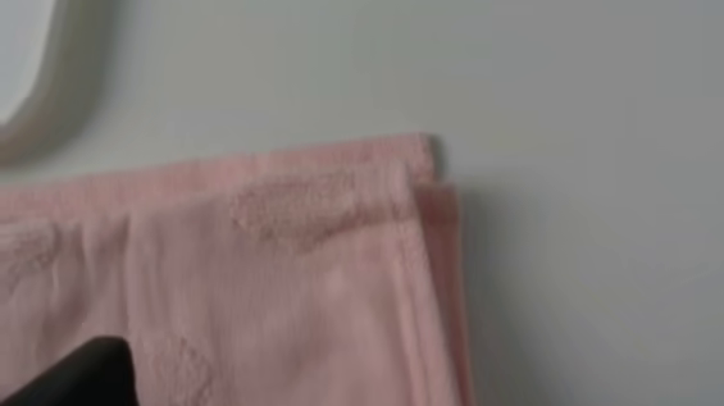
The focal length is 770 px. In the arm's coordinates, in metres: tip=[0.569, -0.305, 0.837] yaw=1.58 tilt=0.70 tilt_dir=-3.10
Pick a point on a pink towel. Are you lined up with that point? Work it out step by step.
Pink towel: pixel (288, 305)
Going straight down, the gripper lands at: (437, 385)
Gap right in the picture ≈ -0.042 m
Gap up in the picture ≈ 0.021 m
Picture right, in the arm's axes = (cos(yaw), sin(yaw)) = (cos(1.58), sin(1.58)) = (-0.009, 1.000)
Picture up, in the arm's axes = (-sin(yaw), cos(yaw)) = (-1.000, -0.009)
Move = gap right × picture right + gap up × picture up = -0.042 × (-0.009, 1.000) + 0.021 × (-1.000, -0.009) = (-0.021, -0.042) m
Target = tip + move = (0.569, -0.305) + (-0.021, -0.042) = (0.548, -0.347) m
Length of the move = √((-0.021)² + (-0.042)²) = 0.047 m
Lined up (within 0.02 m)? 0.047 ≥ 0.02, so no
